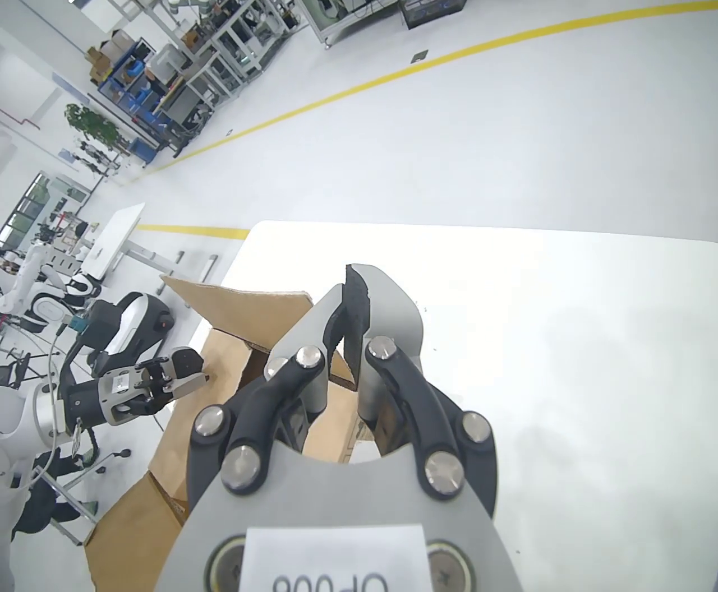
Query: Could you check if the surface at (119, 218) is closer to the camera than 300 centimetres? Reply YES or NO.
Result: YES
Query: Work out how far the white label near (336, 555) is from the camera's viewpoint.
Result: It's about 4.6 centimetres away.
Query: Which is the far one, the surface at (99, 493) or the surface at (396, 415)?
Result: The surface at (99, 493), it's more distant.
Query: Say the depth of the surface at (204, 466).
Result: I'd say 6.2 centimetres.
Query: the camera and the surface at (139, 116) less than 860 centimetres apart? Reply YES or NO.
Result: YES
